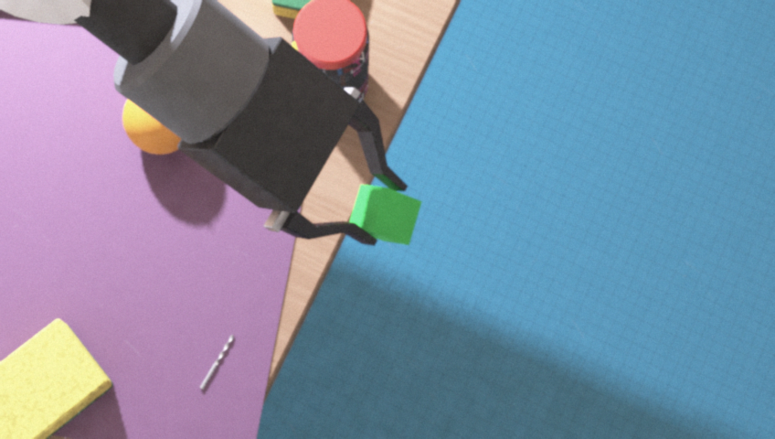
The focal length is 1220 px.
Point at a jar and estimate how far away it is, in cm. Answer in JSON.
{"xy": [335, 41], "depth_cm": 99.2}
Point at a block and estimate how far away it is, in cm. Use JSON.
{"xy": [386, 213], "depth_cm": 73.5}
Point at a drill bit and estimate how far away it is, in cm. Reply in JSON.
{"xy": [216, 364], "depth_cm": 105.0}
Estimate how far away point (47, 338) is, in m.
1.02
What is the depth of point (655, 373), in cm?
185.0
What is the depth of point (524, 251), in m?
1.89
